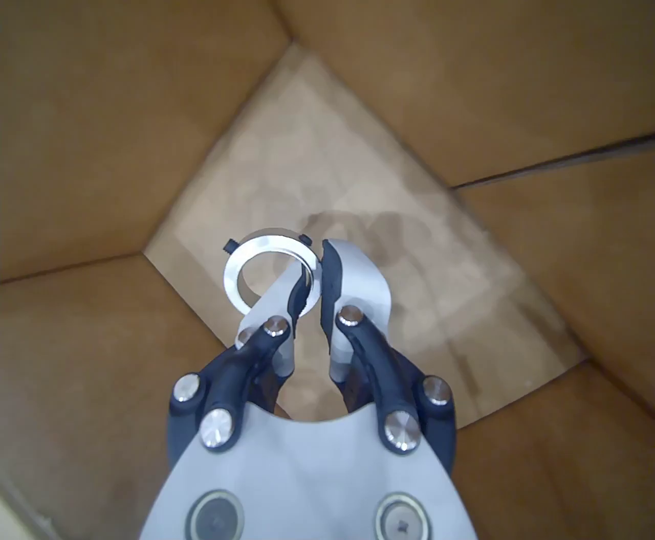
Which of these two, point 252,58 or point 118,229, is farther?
point 118,229

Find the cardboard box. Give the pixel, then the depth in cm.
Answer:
[358, 179], 16.2 cm

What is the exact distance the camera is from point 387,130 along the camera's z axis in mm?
151

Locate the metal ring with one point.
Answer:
(234,279)

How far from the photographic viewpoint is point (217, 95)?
144 mm

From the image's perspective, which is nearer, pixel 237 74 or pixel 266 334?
pixel 266 334

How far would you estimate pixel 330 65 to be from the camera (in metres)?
0.143

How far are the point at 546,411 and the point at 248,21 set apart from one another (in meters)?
0.290

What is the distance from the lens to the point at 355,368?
81 mm

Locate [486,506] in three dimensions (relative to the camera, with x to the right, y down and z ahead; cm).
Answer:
(9.6, 14.2, 12.1)

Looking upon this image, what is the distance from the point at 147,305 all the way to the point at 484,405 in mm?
276

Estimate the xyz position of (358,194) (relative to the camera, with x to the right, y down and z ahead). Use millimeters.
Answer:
(26, -43, 163)

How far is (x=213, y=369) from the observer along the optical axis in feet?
0.243

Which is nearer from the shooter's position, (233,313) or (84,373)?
(84,373)

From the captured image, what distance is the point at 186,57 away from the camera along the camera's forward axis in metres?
0.111

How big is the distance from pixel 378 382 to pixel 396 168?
13.1cm

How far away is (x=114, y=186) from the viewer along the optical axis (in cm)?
14.4

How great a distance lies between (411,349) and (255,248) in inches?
5.38

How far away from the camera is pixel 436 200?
15.2 cm
